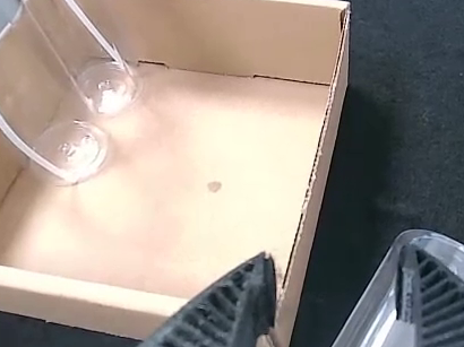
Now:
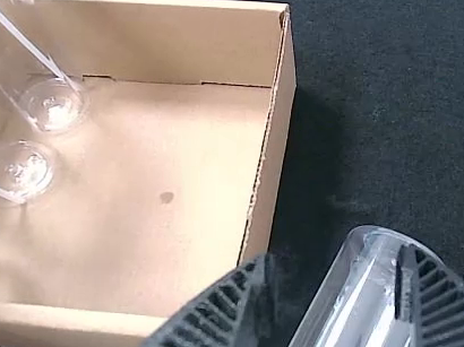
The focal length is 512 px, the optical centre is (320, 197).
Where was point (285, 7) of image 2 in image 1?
[347, 5]
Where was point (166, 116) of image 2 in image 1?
[217, 107]
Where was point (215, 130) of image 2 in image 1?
[265, 123]
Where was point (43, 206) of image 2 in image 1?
[94, 185]
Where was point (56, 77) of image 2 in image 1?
[112, 61]
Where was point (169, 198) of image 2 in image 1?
[216, 187]
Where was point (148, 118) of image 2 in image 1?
[199, 107]
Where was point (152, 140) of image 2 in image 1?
[202, 129]
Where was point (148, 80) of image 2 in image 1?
[201, 70]
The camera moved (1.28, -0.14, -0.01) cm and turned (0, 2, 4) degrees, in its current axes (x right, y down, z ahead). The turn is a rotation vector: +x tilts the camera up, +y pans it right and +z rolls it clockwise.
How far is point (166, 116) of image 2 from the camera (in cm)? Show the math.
Match in image 1: (217, 107)
Lens distortion: small
Corrected for the turn = (217, 107) rotated by (0, -2, -4) degrees = (192, 114)
Parallax in x = 192 - 166 = 26 px
Pixels from centre = 192 - 320 = -128 px
Depth = (focal length * move right - pixels from centre * move ahead) / parallax = (512 * 1.28 - (-128) * (-0.01)) / 26 = (655.36 - 1.28) / 26 = 654.08 / 26 = 25.2 cm
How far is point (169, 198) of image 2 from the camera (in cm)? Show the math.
Match in image 1: (216, 187)
Lens distortion: small
Corrected for the turn = (216, 187) rotated by (0, -2, -4) degrees = (197, 195)
Parallax in x = 197 - 169 = 28 px
Pixels from centre = 197 - 320 = -123 px
Depth = (focal length * move right - pixels from centre * move ahead) / parallax = (512 * 1.28 - (-123) * (-0.01)) / 28 = (655.36 - 1.23) / 28 = 654.13 / 28 = 23.4 cm
